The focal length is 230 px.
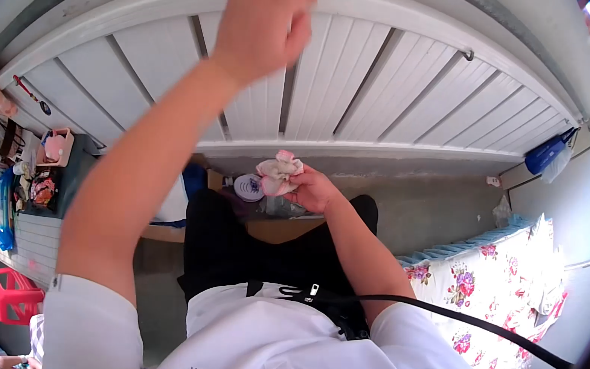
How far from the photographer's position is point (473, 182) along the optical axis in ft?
4.088

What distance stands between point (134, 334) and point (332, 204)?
0.431m

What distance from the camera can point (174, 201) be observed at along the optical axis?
0.826 metres

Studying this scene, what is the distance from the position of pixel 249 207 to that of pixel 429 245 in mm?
1195

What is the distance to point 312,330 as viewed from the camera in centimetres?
27.8

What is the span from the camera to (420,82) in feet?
1.372

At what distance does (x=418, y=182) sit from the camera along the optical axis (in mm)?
1206

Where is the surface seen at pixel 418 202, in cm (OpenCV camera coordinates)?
(74.5, 11.8, 124.7)

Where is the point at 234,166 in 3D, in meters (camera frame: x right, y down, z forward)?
(-0.277, -0.082, 1.038)

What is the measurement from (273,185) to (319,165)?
495mm

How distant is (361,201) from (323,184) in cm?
27.3

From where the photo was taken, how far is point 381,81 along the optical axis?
427mm

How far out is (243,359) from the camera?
194 mm

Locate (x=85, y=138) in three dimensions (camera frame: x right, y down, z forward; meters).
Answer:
(-0.651, -0.132, 0.486)

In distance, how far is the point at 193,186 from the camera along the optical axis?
0.871 m

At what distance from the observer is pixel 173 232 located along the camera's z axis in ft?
2.734
